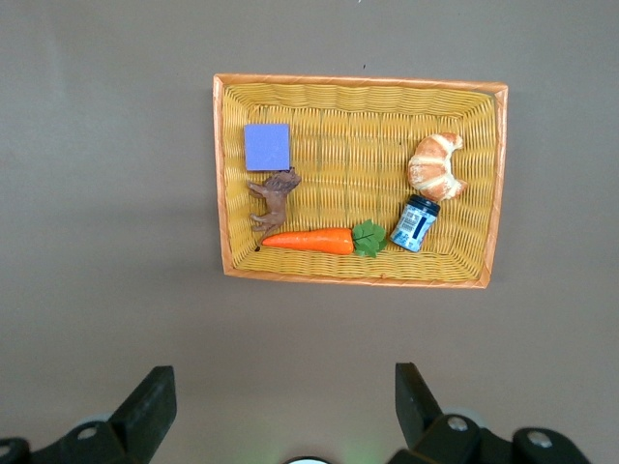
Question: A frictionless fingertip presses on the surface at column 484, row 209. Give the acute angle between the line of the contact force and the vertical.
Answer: 66°

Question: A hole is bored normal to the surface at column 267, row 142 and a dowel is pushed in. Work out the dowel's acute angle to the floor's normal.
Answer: 5°

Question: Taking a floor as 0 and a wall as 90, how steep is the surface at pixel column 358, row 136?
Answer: 1°

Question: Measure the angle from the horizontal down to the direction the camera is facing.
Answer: 79°

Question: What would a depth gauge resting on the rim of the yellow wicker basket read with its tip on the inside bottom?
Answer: 6.7cm

